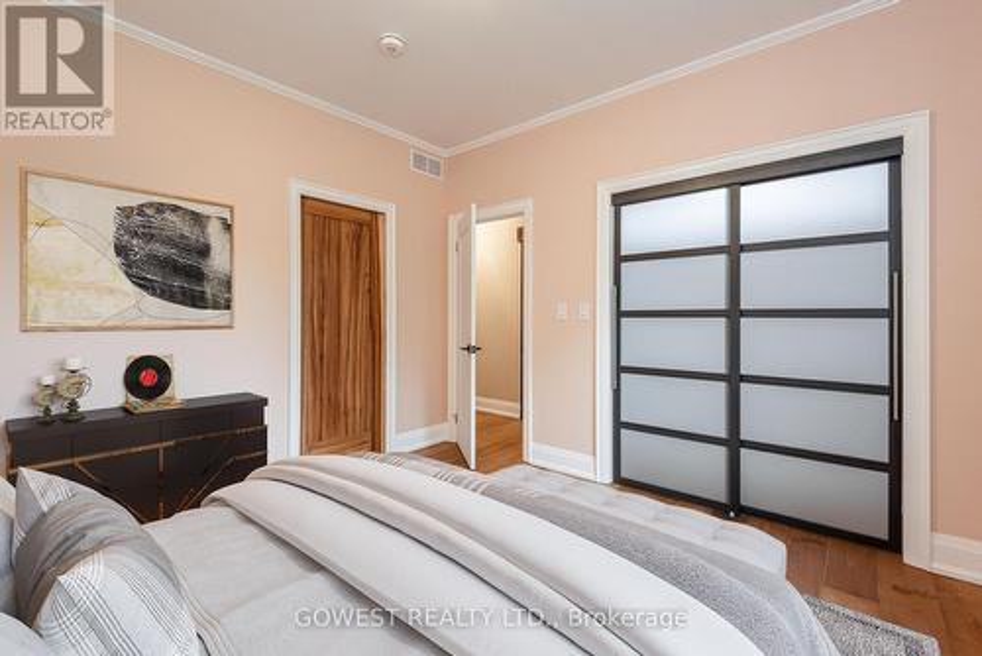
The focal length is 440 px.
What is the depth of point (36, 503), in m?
0.902
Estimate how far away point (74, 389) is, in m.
2.129
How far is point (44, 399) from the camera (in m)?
2.107
